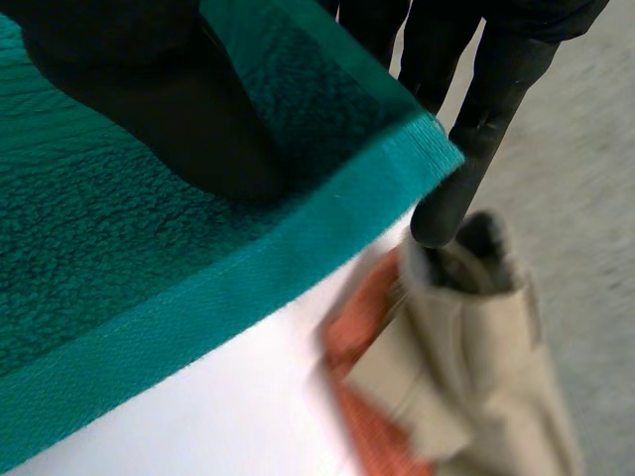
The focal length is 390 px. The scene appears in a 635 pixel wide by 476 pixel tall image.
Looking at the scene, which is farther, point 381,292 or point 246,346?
point 381,292

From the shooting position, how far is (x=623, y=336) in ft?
1.802

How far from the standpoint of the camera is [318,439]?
0.820ft

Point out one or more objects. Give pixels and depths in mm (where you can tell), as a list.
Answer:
- table (229, 398): 205 mm
- orange cloth (374, 432): 255 mm
- towel (120, 288)

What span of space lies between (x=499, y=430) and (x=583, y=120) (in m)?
0.458

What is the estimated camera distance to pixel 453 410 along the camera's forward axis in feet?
0.702

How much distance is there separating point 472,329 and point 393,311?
0.070 metres

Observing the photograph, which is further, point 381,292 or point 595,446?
point 595,446

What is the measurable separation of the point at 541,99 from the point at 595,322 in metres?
0.328

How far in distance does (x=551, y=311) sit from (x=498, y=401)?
46.9 cm

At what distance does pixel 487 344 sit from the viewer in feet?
0.617

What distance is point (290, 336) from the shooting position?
26.0 cm

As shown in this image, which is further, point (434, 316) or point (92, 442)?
point (434, 316)

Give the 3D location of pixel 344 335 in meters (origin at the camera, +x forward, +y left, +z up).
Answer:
(0.252, -0.020, -0.065)

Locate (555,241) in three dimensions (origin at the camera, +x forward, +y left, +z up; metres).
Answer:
(0.550, -0.342, -0.009)

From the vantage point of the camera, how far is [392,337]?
0.760 feet

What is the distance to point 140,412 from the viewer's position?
0.166 meters

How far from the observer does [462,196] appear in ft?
0.398
